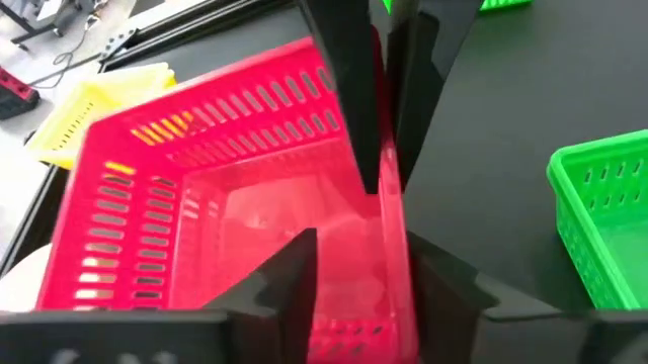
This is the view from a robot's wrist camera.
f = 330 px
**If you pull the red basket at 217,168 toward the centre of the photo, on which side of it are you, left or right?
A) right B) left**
A

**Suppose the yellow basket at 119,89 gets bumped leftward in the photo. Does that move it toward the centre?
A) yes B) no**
B

